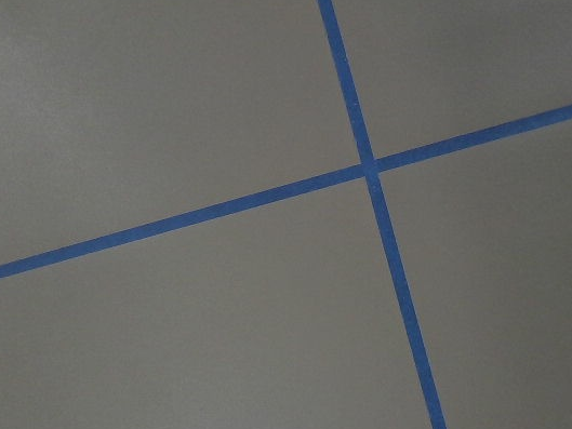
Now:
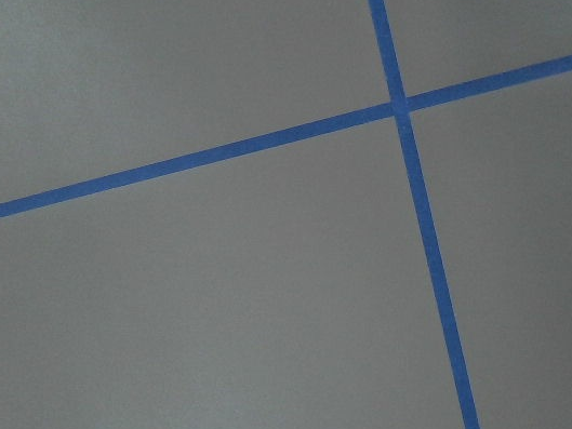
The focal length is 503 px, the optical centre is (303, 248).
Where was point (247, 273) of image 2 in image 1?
[233, 325]
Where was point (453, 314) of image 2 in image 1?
[428, 359]
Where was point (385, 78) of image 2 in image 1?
[355, 142]
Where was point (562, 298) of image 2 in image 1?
[529, 341]
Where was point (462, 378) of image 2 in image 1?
[438, 419]
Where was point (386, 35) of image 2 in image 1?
[355, 103]
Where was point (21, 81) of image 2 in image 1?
[19, 152]
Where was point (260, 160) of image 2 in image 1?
[242, 219]
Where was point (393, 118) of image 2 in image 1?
[363, 178]
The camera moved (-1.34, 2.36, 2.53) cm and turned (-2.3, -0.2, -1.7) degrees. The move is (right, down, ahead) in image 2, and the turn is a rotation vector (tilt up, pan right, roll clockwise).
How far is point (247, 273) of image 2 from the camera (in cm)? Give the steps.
Match in image 1: (233, 325)
Lens distortion: small
With the camera's turn undone = (233, 325) rotated by (2.3, 0.2, 1.7) degrees = (233, 302)
Shift in y = 302 - 273 = 29 px
Pixels from centre = 302 - 248 = 54 px
Depth = (focal length * move down - pixels from centre * move ahead) / shift = (503 * 2.36 - 54 * 2.53) / 29 = (1187.08 - 136.62) / 29 = 1050.46 / 29 = 36.2 cm
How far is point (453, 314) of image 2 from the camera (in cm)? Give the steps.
Match in image 1: (428, 359)
Lens distortion: small
With the camera's turn undone = (428, 359) rotated by (2.3, 0.2, 1.7) degrees = (426, 342)
Shift in y = 342 - 314 = 28 px
Pixels from centre = 342 - 248 = 94 px
Depth = (focal length * move down - pixels from centre * move ahead) / shift = (503 * 2.36 - 94 * 2.53) / 28 = (1187.08 - 237.82) / 28 = 949.26 / 28 = 33.9 cm
